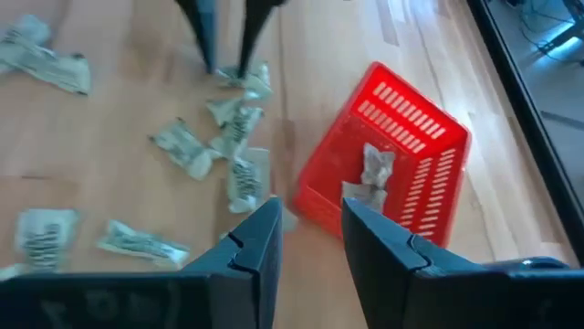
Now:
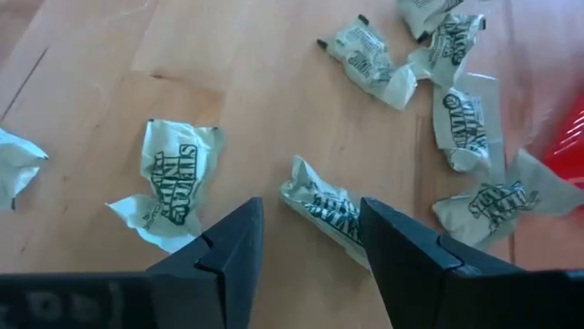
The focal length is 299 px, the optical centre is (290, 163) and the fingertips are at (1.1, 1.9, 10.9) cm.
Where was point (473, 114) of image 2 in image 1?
[250, 175]
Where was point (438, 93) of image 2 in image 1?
[229, 164]
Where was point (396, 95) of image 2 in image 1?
[198, 171]
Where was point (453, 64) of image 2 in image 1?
[238, 144]
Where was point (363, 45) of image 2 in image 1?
[178, 139]
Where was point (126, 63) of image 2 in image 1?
out of view
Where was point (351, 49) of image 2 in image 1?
[170, 143]
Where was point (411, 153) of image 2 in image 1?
[213, 204]
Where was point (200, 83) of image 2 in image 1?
[61, 178]
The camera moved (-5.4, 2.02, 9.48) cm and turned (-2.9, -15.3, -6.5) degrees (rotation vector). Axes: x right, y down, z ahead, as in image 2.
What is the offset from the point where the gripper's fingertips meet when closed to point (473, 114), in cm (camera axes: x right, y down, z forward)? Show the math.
In image 1: (250, 175)
Lens distortion: small
Without the rotation = (250, 175) rotated by (2.9, 15.3, 6.5) degrees = (330, 160)
Disparity in x = 330 - 473 = -143 px
Pixels from centre = 330 - 290 = 40 px
Depth = (focal length × move right - pixels from centre × move ahead) / disparity = (299 × (-5.4) - 40 × 9.48) / (-143) = (-1614.6 - 379.2) / (-143) = -1993.8 / (-143) = 13.9 cm
Right of the camera = (x - centre x) × depth / focal length = (473 - 290) × 13.9 / 299 = 8.5 cm
Down from the camera = (y - centre y) × depth / focal length = (114 - 163) × 13.9 / 299 = -2.3 cm
From the fingertips = (right, down, depth) - fingertips = (8.5, -2.3, 13.9) - (1.1, 1.9, 10.9) = (7.4, -4.2, 3.0) cm
Between the fingers? no
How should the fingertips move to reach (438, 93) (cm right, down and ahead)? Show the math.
In image 1: (229, 164)
Lens distortion: small
Without the rotation = (229, 164) rotated by (2.9, 15.3, 6.5) degrees = (311, 147)
Disparity in x = 311 - 438 = -127 px
Pixels from centre = 311 - 290 = 21 px
Depth = (focal length × move right - pixels from centre × move ahead) / disparity = (299 × (-5.4) - 21 × 9.48) / (-127) = (-1614.6 - 199.08) / (-127) = -1813.68 / (-127) = 14.3 cm
Right of the camera = (x - centre x) × depth / focal length = (438 - 290) × 14.3 / 299 = 7.1 cm
Down from the camera = (y - centre y) × depth / focal length = (93 - 163) × 14.3 / 299 = -3.3 cm
From the fingertips = (right, down, depth) - fingertips = (7.1, -3.3, 14.3) - (1.1, 1.9, 10.9) = (6.0, -5.2, 3.4) cm
Between the fingers? no
